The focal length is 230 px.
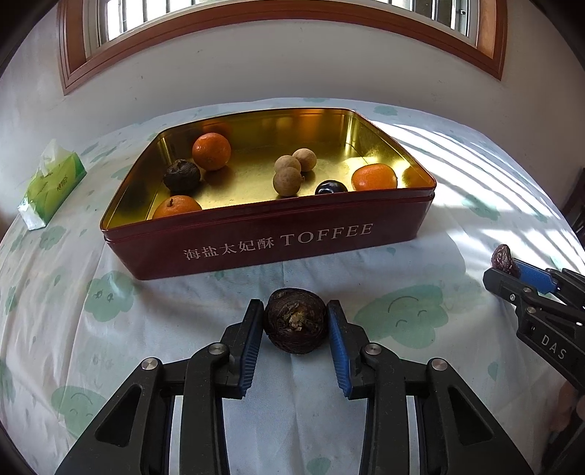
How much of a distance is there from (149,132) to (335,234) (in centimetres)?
44.8

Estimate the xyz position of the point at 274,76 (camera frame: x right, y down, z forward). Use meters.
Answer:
(-0.047, -0.430, 0.494)

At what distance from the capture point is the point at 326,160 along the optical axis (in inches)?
9.64

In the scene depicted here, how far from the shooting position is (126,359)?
3.84 inches

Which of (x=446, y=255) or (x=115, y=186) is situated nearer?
(x=446, y=255)

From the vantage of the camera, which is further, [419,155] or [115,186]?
[419,155]

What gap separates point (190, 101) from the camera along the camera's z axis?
517 mm

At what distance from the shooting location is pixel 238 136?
249 millimetres

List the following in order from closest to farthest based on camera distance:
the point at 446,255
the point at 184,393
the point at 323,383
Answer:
the point at 184,393, the point at 323,383, the point at 446,255

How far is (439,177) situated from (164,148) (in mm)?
337

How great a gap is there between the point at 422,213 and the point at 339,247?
67mm

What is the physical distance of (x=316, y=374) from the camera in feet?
0.33

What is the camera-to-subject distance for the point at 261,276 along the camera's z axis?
0.14 m

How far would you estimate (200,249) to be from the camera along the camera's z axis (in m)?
0.13

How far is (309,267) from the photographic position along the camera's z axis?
0.15 m

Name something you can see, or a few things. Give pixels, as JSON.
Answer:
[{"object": "green tissue pack", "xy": [53, 184]}]

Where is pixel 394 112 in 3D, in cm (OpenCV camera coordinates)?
(22.3, -27.9, 41.0)

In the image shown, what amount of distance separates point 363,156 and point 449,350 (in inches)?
8.74
